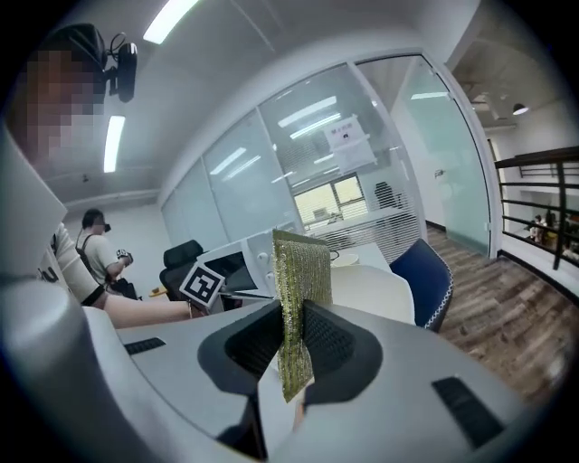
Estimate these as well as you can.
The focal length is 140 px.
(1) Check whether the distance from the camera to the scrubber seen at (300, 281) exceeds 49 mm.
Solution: yep
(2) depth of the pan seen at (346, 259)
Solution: 415 mm
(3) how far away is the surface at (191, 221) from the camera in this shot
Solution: 2078 mm
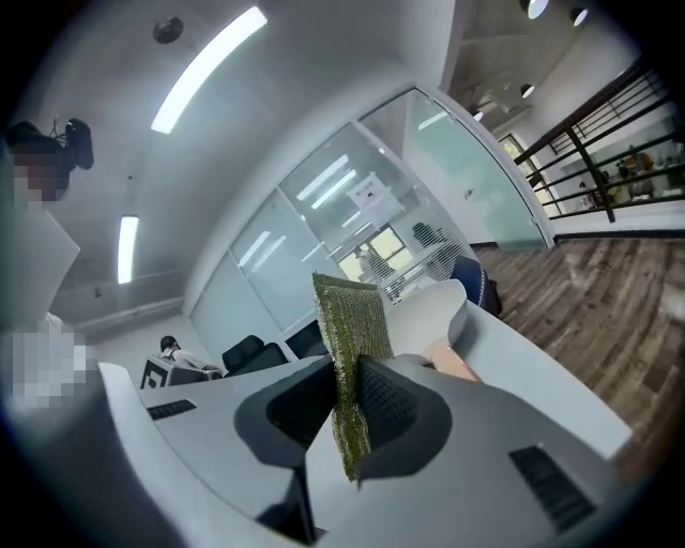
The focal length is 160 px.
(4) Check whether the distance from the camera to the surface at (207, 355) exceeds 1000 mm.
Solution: yep
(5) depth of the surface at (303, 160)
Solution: 1534 mm
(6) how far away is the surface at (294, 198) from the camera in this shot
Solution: 1627 mm
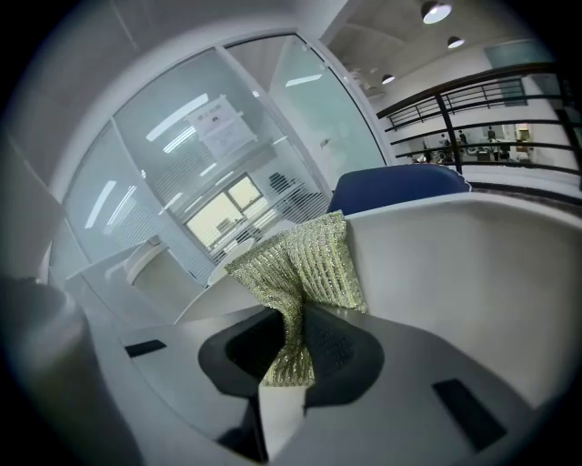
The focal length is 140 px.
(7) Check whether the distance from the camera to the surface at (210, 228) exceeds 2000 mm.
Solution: nope
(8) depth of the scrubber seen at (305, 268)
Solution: 103 mm
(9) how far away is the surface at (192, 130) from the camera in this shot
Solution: 725 mm
